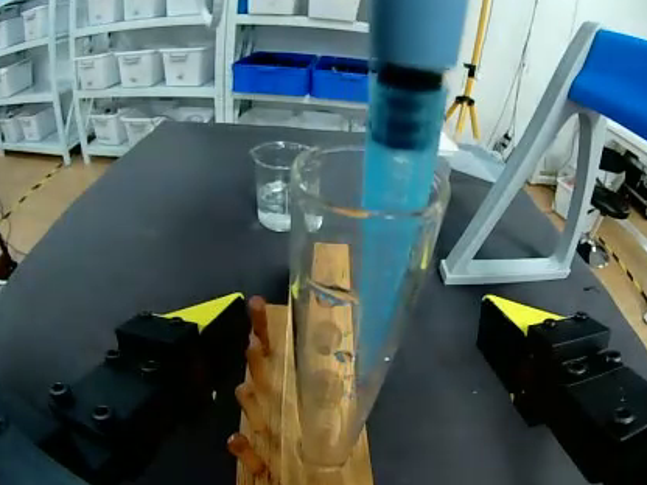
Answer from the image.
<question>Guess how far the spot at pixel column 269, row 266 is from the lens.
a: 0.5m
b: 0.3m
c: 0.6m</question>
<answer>b: 0.3m</answer>
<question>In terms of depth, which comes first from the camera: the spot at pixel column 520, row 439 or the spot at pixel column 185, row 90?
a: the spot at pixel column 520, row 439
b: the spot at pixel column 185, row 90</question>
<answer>a: the spot at pixel column 520, row 439</answer>
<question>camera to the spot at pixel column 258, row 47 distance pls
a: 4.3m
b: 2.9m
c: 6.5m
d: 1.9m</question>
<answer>d: 1.9m</answer>
